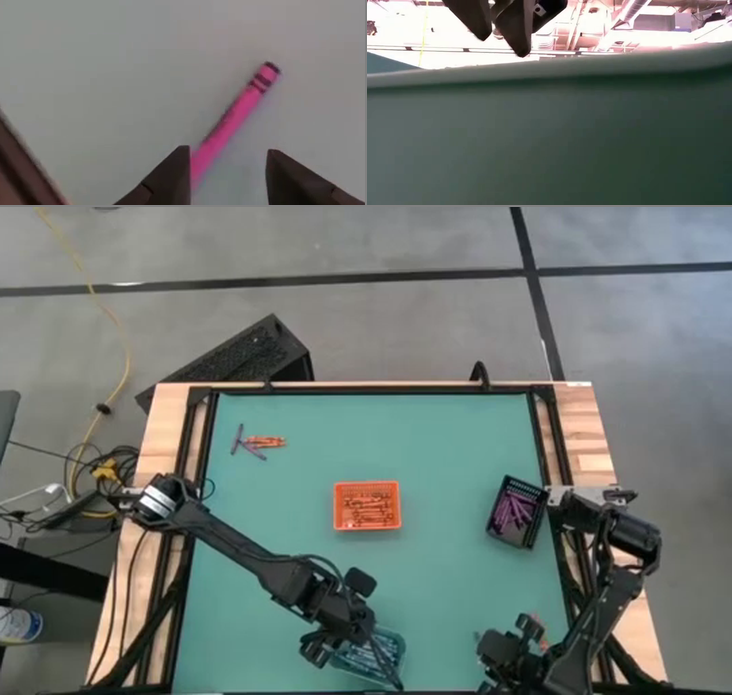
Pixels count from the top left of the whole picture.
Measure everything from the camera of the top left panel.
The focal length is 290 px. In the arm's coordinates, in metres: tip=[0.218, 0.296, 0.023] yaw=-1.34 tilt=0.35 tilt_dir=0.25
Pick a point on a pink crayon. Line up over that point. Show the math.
Pink crayon: at (231, 115)
Going straight down, the gripper lands at: (227, 151)
Gap right in the picture ~ 0.002 m
Gap up in the picture ~ 0.017 m
Picture right, in the arm's axes = (cos(yaw), sin(yaw)) = (cos(-1.34), sin(-1.34)) = (0.229, -0.973)
Picture up, in the arm's axes = (-sin(yaw), cos(yaw)) = (0.973, 0.229)
Move = gap right * picture right + gap up * picture up = 0.002 * (0.229, -0.973) + 0.017 * (0.973, 0.229) = (0.017, 0.002) m
Target = tip + move = (0.218, 0.296) + (0.017, 0.002) = (0.235, 0.298) m
Distance to move = sqrt(0.017**2 + 0.002**2) = 0.017 m
Already lined up (within 0.02 m)? 0.017 < 0.02, so yes
